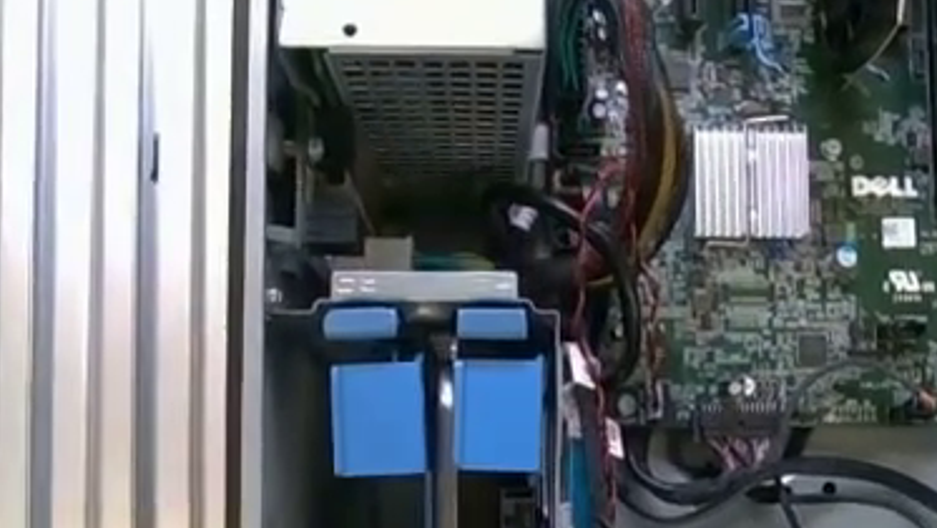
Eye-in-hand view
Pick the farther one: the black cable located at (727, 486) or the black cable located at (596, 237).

The black cable located at (727, 486), by depth.

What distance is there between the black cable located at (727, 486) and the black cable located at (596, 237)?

0.11 metres or so.

